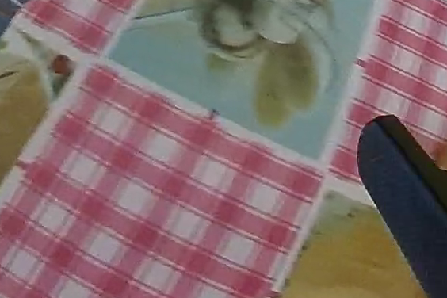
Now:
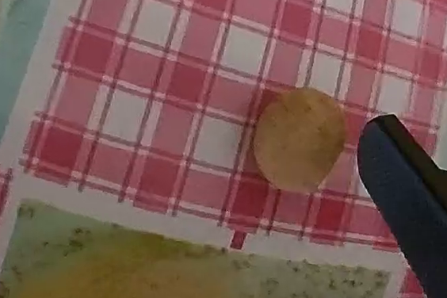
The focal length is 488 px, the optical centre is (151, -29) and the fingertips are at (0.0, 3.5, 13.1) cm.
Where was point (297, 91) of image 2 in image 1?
out of view
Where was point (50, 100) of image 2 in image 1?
[344, 138]
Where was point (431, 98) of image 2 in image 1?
out of view
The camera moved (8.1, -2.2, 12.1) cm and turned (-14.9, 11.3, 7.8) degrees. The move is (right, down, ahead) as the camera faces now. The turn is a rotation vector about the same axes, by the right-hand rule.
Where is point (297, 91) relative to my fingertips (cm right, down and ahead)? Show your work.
In image 1: out of view, so can't triangulate
Depth ≈ 11.8 cm
Right of the camera ≈ 3.7 cm
Down from the camera ≈ 3.1 cm
From the fingertips = (right, down, depth) - fingertips = (3.7, 3.1, 11.8) - (0.0, 3.5, 13.1) = (3.7, -0.4, -1.3) cm
Between the fingers? maybe
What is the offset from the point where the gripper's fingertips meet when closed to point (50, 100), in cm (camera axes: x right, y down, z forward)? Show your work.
In image 1: (344, 138)
Lens distortion: too large to triangulate
Depth ≈ 12.1 cm
Right of the camera = (x - centre x) × depth / focal length = (50 - 151) × 12.1 / 488 = -2.5 cm
Down from the camera = (y - centre y) × depth / focal length = (100 - (-29)) × 12.1 / 488 = 3.2 cm
From the fingertips = (right, down, depth) - fingertips = (-2.5, 3.2, 12.1) - (0.0, 3.5, 13.1) = (-2.5, -0.3, -1.0) cm
Between the fingers? maybe
